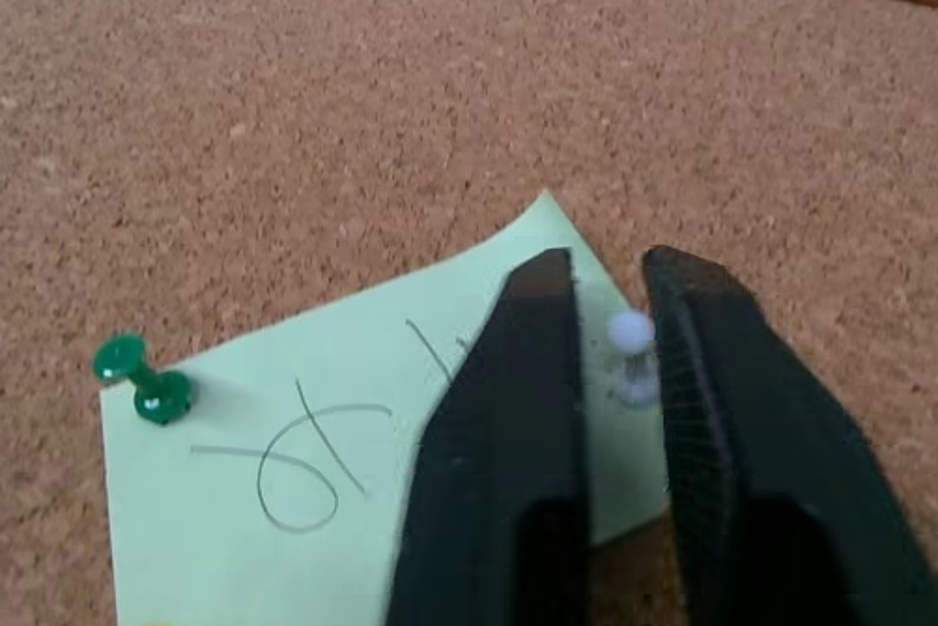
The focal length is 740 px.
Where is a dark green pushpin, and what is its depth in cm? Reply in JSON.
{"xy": [142, 384], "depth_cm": 9.8}
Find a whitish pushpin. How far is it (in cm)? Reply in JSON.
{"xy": [630, 339], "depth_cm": 10.5}
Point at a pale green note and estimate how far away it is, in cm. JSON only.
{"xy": [320, 505], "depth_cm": 9.4}
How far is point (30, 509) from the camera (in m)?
0.10
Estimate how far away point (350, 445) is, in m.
0.10
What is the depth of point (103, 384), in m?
0.11
